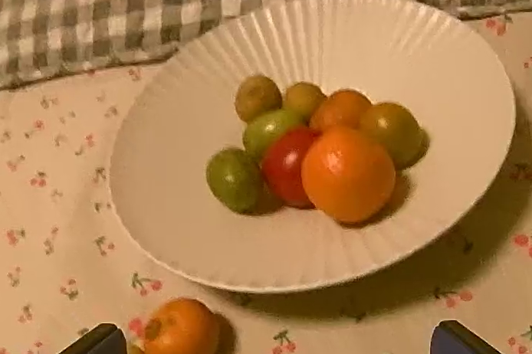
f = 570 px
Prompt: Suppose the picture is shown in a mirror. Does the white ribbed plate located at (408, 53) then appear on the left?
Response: yes

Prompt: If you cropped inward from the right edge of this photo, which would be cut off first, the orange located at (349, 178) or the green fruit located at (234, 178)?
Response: the orange

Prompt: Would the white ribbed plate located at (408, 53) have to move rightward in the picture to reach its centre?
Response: no

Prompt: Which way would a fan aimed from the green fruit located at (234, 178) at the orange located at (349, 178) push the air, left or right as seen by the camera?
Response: right

